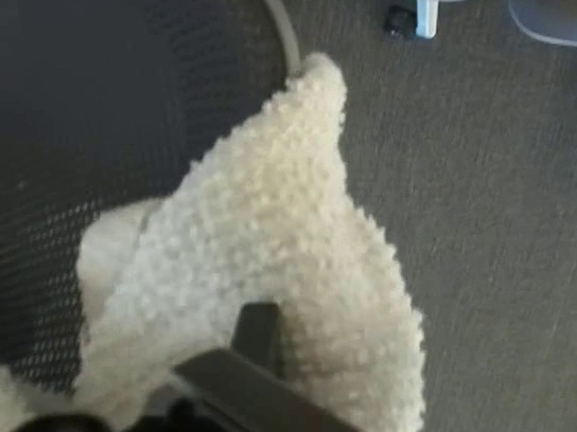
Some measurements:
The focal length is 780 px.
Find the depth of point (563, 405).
83.9 inches
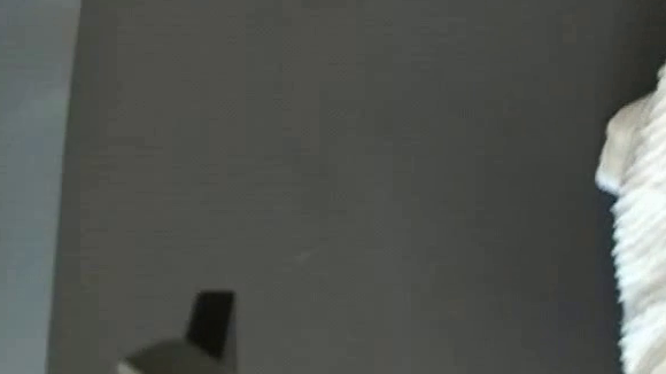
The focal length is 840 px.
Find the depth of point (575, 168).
14.3 inches
